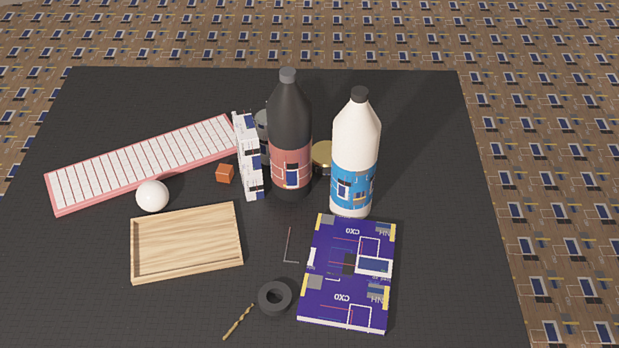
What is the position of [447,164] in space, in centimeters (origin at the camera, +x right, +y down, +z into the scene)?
(31.6, -2.1, 123.5)

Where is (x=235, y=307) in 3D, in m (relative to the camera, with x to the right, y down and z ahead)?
(-0.137, 0.246, 0.990)

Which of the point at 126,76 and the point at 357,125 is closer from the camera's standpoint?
the point at 357,125

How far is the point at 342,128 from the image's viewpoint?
95.7 cm

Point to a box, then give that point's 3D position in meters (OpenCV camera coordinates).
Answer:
[248, 154], at (-0.120, -0.039, 1.059)

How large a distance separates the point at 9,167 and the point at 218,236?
1.578m

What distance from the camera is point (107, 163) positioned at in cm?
121.4

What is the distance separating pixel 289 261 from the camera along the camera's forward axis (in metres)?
1.054

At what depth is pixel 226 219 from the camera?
1125 millimetres

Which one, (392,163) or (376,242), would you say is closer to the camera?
(376,242)

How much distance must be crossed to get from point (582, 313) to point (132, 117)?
1544 mm

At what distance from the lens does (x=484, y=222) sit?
112.2 centimetres

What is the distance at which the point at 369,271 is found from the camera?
3.338ft

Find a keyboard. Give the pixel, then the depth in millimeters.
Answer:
[139, 164], 1217 millimeters

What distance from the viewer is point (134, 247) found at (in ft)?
3.513

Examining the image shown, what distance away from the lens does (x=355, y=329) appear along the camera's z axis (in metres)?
0.958

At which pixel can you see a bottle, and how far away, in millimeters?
(354,157), 982 millimeters

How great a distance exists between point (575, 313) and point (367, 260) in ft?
3.687

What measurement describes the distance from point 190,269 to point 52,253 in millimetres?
288

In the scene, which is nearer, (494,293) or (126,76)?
(494,293)
